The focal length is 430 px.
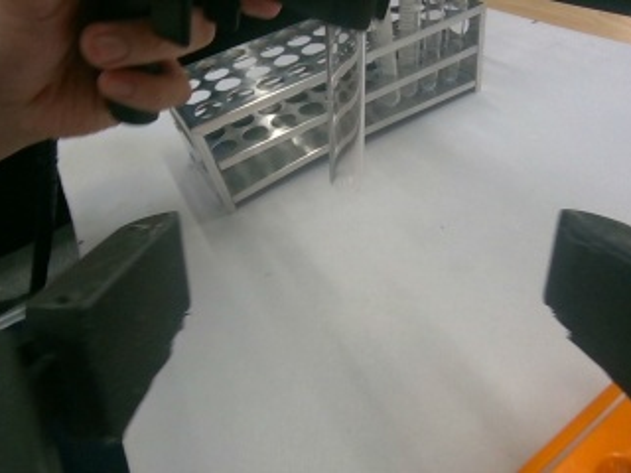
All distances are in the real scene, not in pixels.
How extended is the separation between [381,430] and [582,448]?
0.085m

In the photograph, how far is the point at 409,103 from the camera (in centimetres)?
34.6

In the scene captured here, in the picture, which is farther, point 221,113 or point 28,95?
point 221,113

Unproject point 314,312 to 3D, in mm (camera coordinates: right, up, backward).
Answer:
(0, -43, -242)

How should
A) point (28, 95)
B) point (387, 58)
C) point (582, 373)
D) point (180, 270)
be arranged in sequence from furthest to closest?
point (387, 58) > point (28, 95) > point (582, 373) > point (180, 270)

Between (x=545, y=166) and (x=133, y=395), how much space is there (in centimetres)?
29.5

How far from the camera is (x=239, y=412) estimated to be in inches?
8.26

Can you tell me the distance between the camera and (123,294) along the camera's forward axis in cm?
7.0

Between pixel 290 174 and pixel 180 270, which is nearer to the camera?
pixel 180 270

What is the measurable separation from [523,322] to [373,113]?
20.1 centimetres

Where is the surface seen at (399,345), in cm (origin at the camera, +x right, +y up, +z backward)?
(4.3, -5.6, -21.6)

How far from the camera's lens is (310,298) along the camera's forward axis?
0.250 m

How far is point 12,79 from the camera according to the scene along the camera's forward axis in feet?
0.643

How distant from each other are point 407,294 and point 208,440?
0.125 meters

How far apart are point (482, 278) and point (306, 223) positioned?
0.120m

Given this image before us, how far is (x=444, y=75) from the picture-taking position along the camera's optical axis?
355mm

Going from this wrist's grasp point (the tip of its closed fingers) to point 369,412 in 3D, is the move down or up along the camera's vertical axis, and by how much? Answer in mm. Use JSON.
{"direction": "down", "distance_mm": 75}

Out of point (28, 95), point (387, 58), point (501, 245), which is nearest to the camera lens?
point (28, 95)

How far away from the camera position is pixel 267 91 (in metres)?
0.287

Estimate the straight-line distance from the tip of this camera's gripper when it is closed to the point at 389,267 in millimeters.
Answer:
145

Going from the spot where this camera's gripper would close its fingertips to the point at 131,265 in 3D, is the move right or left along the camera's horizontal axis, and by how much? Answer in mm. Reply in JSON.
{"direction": "left", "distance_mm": 45}

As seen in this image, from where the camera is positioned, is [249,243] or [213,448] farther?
[249,243]

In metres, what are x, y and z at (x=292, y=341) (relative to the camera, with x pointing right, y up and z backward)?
(-0.012, -0.057, -0.232)

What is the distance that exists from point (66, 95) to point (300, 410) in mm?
193

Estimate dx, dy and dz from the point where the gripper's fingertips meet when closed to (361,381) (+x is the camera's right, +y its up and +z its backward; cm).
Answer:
(0.8, -6.4, -9.6)

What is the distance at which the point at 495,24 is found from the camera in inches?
18.07

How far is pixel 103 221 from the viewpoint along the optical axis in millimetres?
344
